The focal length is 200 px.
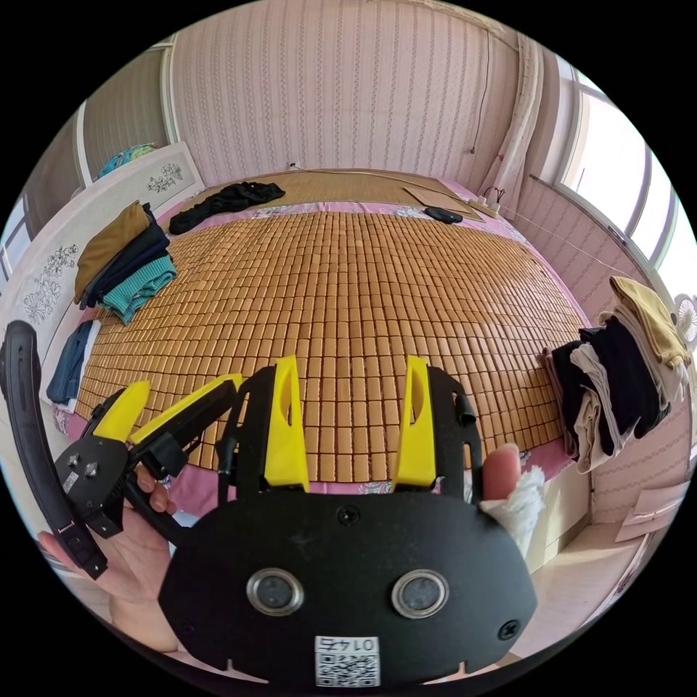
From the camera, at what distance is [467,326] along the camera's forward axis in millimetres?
395

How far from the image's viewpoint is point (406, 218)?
67.2 cm

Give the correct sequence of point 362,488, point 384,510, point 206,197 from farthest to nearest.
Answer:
point 206,197, point 362,488, point 384,510

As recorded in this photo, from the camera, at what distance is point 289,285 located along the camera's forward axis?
442mm

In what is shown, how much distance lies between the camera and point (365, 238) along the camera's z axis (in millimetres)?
565

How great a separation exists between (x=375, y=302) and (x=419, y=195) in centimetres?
91.3

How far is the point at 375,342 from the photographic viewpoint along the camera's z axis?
1.212ft

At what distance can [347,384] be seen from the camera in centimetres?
32.2

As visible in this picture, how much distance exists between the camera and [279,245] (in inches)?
21.12

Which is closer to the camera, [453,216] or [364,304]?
[364,304]

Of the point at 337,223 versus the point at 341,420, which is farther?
the point at 337,223

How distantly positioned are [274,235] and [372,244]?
1.036 feet

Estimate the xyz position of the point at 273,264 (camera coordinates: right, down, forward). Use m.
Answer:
(-0.203, -0.238, 0.485)

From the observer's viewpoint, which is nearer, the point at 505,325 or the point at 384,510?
the point at 384,510

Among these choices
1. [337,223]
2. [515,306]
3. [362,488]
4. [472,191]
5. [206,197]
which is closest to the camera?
[362,488]

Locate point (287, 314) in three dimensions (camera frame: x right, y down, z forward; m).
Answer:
(-0.127, -0.082, 0.394)

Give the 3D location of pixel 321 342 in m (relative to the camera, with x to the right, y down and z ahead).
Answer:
(-0.051, -0.024, 0.362)

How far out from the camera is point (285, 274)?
1.518 feet

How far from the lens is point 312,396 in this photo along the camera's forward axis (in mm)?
310

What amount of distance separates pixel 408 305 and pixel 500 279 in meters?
0.37

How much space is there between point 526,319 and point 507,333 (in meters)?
0.12

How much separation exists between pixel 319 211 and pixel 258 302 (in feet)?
1.71

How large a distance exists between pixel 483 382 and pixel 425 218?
712mm
